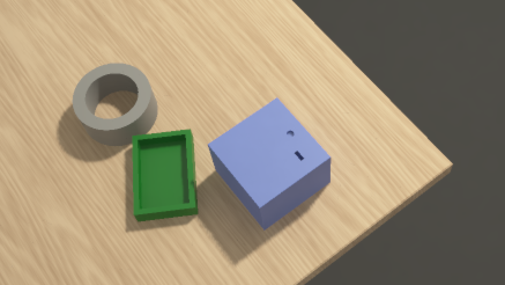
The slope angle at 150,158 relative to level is 0°.
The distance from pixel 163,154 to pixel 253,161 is 6.4 in.
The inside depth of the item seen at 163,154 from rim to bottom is 0.7 in.
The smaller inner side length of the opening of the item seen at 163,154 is 2.7 in.
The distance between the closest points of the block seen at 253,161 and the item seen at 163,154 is 1.1 in.
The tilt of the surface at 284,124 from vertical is 89°.
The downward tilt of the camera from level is 62°.
